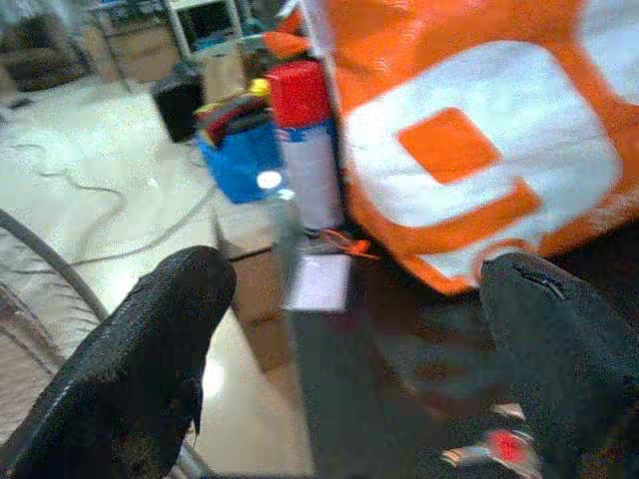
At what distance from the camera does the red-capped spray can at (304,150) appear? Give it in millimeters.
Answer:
433 mm.
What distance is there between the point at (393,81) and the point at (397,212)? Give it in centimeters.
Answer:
11.2 cm.
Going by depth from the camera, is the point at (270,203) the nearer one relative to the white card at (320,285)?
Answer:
No.
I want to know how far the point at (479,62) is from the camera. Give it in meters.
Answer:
0.274 m.
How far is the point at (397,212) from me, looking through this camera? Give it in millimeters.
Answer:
357 mm.
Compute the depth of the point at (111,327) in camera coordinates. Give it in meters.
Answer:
0.067 m.
